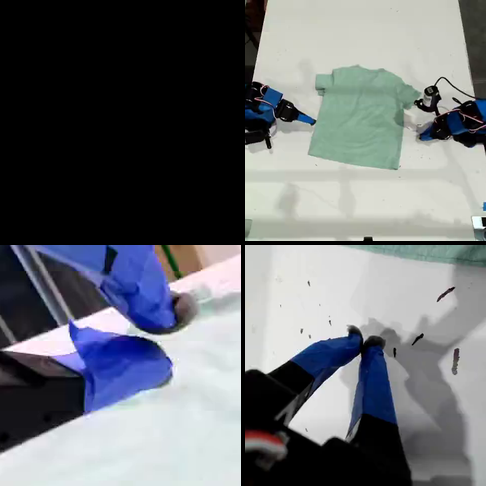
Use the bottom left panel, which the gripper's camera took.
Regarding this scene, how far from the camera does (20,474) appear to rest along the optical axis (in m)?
0.248

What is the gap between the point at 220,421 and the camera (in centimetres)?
18.9

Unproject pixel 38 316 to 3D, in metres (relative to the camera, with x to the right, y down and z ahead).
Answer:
(-0.286, -0.196, 1.804)

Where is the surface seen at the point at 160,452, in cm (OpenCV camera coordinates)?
(1.6, 3.9, 19.1)

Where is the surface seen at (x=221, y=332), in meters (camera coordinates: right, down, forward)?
(0.067, -0.024, 0.305)

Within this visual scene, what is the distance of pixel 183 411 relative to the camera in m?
0.217

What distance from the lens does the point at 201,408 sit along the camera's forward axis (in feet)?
0.690

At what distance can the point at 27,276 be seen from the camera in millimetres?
1755

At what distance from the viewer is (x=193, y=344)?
1.014 ft

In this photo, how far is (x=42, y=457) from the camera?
0.838 ft

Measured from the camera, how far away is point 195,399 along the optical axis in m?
0.222

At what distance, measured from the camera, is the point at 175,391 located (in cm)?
24.6
